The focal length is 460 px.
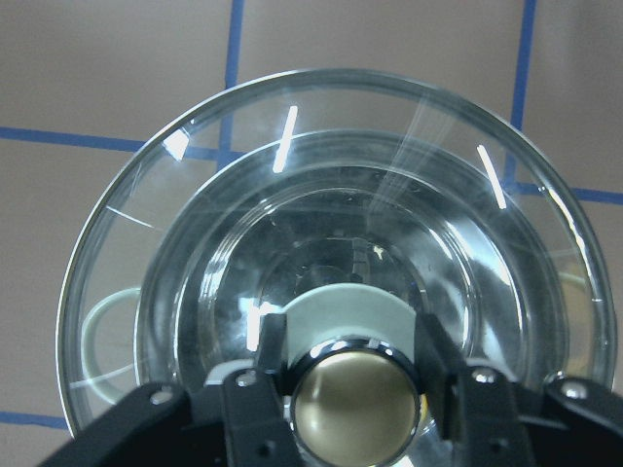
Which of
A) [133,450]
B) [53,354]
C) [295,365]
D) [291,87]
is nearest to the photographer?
[133,450]

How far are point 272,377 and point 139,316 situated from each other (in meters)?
0.11

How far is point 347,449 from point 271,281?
0.09 m

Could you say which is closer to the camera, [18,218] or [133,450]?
[133,450]

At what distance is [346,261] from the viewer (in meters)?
0.21

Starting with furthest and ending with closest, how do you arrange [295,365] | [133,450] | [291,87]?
[291,87] > [295,365] > [133,450]

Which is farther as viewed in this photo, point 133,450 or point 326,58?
point 326,58

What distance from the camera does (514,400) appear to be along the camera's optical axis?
10.1cm

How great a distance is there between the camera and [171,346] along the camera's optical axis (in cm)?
20.3

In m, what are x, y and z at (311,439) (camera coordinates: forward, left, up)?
(0.139, 0.003, -0.063)

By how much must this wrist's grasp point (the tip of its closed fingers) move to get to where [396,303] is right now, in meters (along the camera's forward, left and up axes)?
(0.008, -0.017, 0.012)

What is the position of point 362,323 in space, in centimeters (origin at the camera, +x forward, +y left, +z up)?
(15.6, -1.5, -3.1)

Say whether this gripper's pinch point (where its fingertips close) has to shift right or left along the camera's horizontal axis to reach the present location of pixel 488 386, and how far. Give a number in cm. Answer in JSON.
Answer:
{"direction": "right", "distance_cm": 2.8}

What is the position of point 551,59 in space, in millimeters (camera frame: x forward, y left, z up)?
(375, -192, 142)

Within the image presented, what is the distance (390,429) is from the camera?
0.14 meters

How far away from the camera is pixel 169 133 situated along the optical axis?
0.19 metres

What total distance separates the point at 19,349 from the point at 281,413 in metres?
0.36

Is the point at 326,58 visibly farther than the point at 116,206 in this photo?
Yes

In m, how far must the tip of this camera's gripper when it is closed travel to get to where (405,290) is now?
0.06

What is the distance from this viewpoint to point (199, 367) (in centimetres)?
20.3

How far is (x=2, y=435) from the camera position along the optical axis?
1.191ft

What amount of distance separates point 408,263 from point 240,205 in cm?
8.0

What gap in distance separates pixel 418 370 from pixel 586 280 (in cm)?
11.0

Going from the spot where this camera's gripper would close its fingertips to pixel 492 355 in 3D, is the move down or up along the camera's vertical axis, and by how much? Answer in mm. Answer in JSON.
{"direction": "down", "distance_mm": 20}

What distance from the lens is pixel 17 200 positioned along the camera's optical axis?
1.200 feet

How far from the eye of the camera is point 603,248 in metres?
0.38
